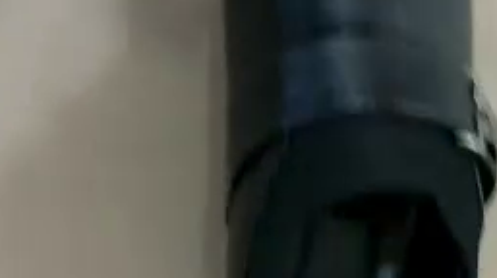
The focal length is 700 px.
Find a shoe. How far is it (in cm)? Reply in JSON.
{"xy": [352, 120], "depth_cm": 16.5}
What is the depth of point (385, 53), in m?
0.17
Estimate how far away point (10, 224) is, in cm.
23.7
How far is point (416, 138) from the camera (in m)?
0.17
